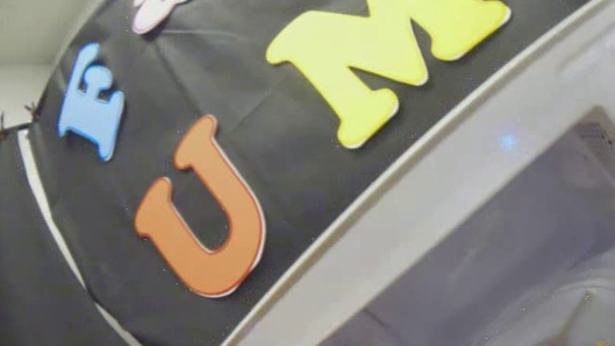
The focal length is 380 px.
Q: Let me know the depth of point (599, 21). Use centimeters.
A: It's roughly 9 centimeters from the lens.
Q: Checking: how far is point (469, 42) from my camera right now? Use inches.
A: Close to 20 inches.
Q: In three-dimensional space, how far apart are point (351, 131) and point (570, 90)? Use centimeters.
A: About 49 centimeters, straight-line.
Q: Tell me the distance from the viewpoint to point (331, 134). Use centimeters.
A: Its depth is about 62 centimeters.
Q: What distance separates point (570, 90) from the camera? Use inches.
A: Around 4 inches.
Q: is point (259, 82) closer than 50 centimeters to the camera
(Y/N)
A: N
